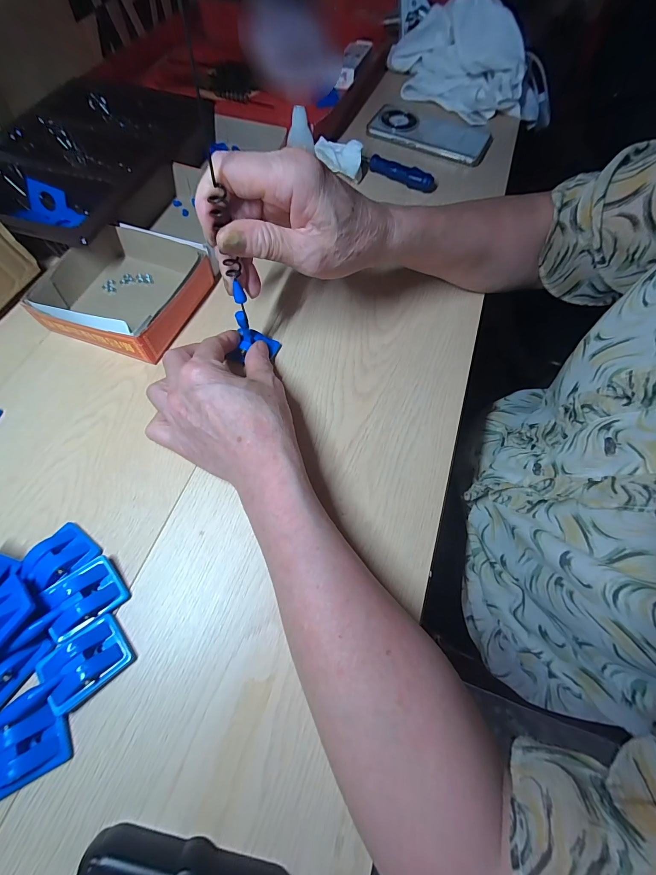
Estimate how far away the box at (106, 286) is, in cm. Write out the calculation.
Endpoints: (46, 272), (190, 319)
Actual size: about 14.6 cm
Apparent size = sqrt((190 - 46)^2 + (319 - 272)^2) = 151 px
Focal length: about 340 px
Distance from the camera = focal length * actual size / apparent size = 340 * 14.6 / 151 = 32.9 cm
